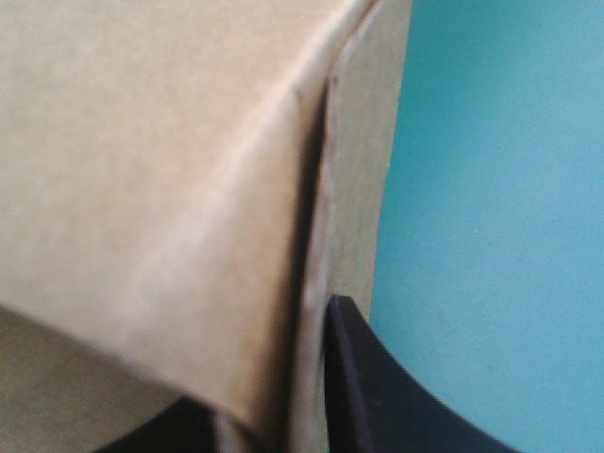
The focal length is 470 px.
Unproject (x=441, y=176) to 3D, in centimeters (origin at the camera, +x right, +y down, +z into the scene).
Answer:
(7.9, -1.6, 26.2)

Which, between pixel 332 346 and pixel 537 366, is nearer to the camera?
pixel 332 346

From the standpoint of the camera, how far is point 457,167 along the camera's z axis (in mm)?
263

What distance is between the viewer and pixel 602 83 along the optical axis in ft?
0.885

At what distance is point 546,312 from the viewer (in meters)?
0.219

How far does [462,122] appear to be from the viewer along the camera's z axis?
0.904 feet

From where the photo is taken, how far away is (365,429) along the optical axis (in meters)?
0.064

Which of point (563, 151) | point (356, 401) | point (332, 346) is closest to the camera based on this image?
point (356, 401)

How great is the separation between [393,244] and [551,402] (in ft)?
0.322

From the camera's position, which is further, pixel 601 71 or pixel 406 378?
pixel 601 71

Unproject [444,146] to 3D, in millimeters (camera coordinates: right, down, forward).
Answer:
(83, -33, 270)

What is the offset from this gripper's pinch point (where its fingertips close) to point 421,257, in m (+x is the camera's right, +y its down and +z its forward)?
(0.061, -0.005, 0.120)

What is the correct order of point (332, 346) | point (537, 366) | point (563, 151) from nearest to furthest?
point (332, 346) < point (537, 366) < point (563, 151)

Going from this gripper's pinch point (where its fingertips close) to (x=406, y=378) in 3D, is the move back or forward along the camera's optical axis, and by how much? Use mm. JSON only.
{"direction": "back", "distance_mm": 42}

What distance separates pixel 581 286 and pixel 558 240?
25 millimetres

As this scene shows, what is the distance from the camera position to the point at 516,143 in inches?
10.34

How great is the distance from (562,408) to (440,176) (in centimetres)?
12.5

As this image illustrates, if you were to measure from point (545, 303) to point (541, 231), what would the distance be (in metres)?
0.037

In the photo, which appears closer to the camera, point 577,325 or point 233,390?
point 233,390

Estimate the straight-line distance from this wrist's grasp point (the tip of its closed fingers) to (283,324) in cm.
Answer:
3.2

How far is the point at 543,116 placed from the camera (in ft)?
0.877

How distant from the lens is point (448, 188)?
0.258 metres

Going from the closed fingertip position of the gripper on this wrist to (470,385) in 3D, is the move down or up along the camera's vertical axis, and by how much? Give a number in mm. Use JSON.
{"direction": "down", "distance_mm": 49}

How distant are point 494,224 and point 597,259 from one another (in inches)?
1.89

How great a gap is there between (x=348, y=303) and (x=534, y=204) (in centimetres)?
17.4

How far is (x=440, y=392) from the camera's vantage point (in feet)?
0.692

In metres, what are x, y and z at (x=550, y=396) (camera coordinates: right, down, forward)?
(0.108, 0.083, 0.203)
